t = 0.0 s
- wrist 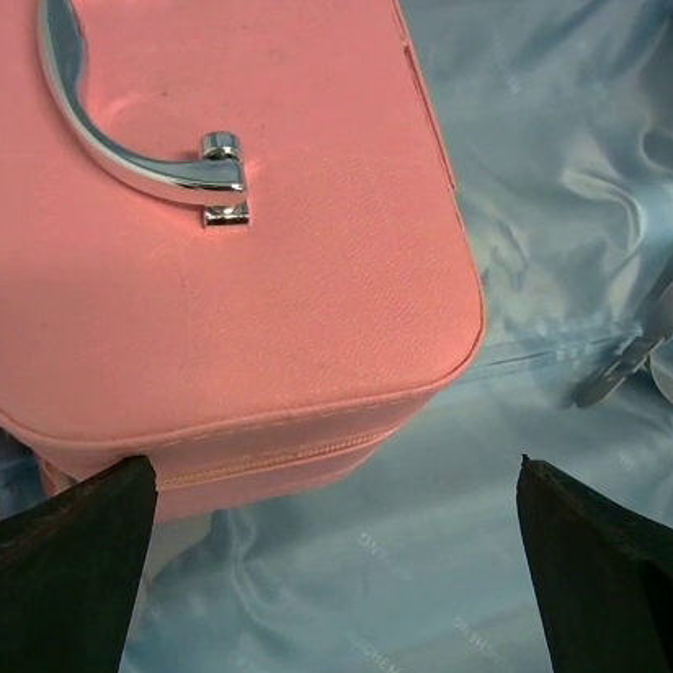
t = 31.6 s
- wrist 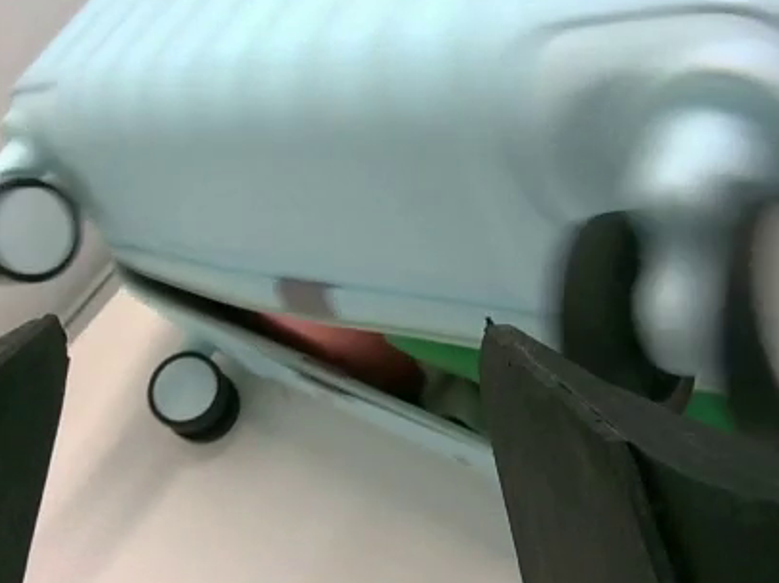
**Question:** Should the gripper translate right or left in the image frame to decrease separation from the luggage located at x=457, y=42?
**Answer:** Right.

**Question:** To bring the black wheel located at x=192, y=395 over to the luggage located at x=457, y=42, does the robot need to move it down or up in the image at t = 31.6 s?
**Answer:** Up.

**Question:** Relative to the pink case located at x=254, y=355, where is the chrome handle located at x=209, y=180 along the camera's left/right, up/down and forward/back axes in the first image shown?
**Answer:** Left: 0.011 meters, up: 0.041 meters, forward: 0.002 meters.

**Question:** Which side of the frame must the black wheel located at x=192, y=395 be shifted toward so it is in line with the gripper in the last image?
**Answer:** Right.

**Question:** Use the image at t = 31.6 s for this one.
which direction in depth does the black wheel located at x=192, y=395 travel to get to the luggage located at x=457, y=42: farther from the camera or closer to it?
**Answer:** Closer.

